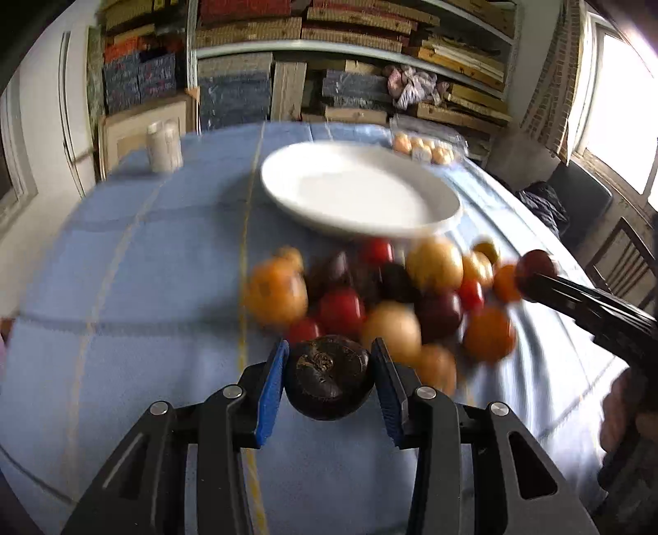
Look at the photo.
distance camera the spot at pixel (511, 212)
(in cm) Number only. -> 37.3
The spot at pixel (447, 303) or the spot at pixel (492, 234), which one's closer? -> spot at pixel (447, 303)
Work out how far the spot at pixel (452, 289) is from the camera's viewpoint. (in cm) Number only. -> 16.6
In this picture, how far from the camera is the spot at pixel (158, 110) in cm? Number only. -> 82.9
Is the spot at pixel (172, 351) more in the foreground than the spot at pixel (338, 366)? Return a boolean. -> false
Distance, the spot at pixel (158, 110) to the spot at pixel (338, 366) in cm? Number only. -> 143.9
